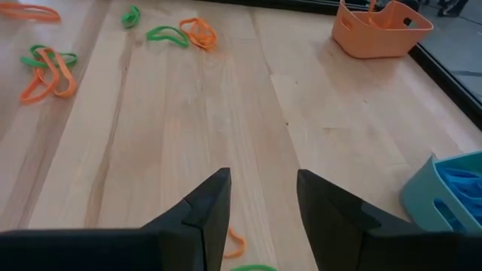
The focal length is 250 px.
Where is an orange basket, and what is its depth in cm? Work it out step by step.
Location: (372, 34)
Edges: (332, 29), (431, 29)
Span in the image = 431 − 332 = 99 px
Physical span ≈ 16.0 cm
Distance = focal length × physical span / span in the image = 250 × 16.0 / 99 = 40.4 cm
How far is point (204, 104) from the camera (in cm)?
28.9
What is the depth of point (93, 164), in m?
0.22
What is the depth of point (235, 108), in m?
0.29
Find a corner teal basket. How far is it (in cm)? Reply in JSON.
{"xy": [425, 189], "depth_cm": 21.7}
